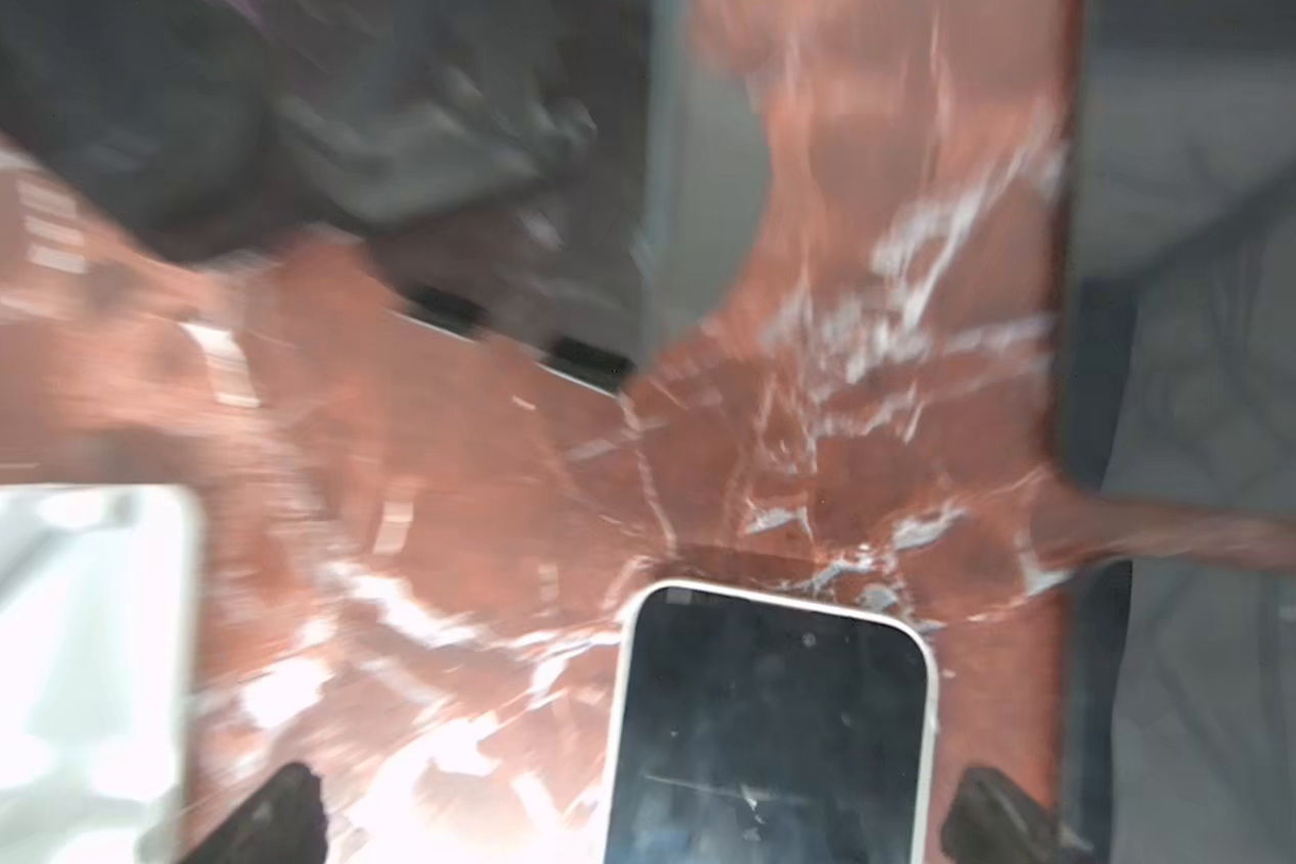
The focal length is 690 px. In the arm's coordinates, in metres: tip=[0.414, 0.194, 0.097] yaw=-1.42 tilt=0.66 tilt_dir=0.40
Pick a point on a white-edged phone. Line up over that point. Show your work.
White-edged phone: at (772, 698)
Where the gripper would land: (679, 681)
Error right in the image: about 0.022 m
Error up in the image: about -0.003 m
Image right, in the arm's axes = (cos(yaw), sin(yaw)) = (cos(-1.42), sin(-1.42)) = (0.150, -0.989)
Image up, in the arm's axes = (-sin(yaw), cos(yaw)) = (0.989, 0.150)
Move = error right * image right + error up * image up = 0.022 * (0.150, -0.989) + (-0.003) * (0.989, 0.150) = (0.000, -0.022) m
New position = tip + move = (0.414, 0.194) + (0.000, -0.022) = (0.414, 0.172) m
Length of the move = sqrt(0.000^2 + (-0.022)^2) = 0.022 m
Lined up to begin with (within 0.02 m)? 0.022 >= 0.02, so no
